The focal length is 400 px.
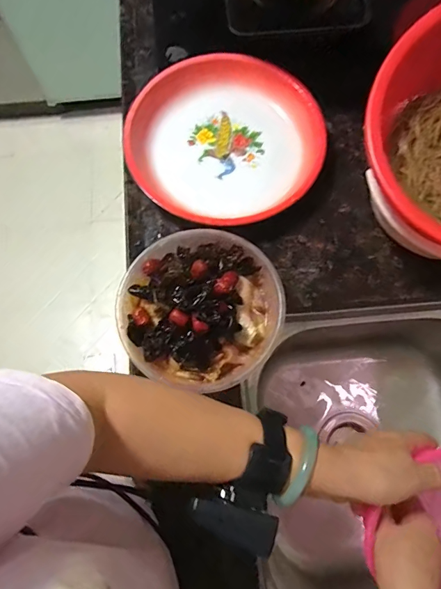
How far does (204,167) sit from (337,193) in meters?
0.192

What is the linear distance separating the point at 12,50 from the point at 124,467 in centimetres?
156.7

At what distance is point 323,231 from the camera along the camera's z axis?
21.47 inches

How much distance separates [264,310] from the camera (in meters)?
0.476

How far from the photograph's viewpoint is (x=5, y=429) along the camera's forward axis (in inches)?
7.40

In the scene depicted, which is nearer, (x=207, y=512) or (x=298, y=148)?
(x=207, y=512)

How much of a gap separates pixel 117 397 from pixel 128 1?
70.1 cm

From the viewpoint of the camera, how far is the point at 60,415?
0.737ft

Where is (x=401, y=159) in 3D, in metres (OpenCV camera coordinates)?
(0.224, -0.167, 0.489)

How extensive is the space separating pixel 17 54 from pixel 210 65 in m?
1.153

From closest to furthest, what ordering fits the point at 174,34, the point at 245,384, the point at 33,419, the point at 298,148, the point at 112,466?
the point at 33,419 → the point at 112,466 → the point at 245,384 → the point at 298,148 → the point at 174,34

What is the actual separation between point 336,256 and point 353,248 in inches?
1.02

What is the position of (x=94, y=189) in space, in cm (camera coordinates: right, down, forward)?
(-51.1, -42.3, 160.0)

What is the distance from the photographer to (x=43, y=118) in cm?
157.7

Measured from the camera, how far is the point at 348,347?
2.171ft

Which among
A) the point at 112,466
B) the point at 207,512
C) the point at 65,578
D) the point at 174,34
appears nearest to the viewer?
the point at 65,578

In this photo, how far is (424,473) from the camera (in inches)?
13.68

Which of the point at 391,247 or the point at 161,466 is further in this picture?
the point at 391,247

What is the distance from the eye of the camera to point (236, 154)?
1.877 feet

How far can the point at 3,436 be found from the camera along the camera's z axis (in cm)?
18.4

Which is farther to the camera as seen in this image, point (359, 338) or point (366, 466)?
point (359, 338)

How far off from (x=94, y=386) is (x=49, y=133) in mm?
1624

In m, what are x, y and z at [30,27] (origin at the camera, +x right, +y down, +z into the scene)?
(-0.660, -0.926, 1.372)
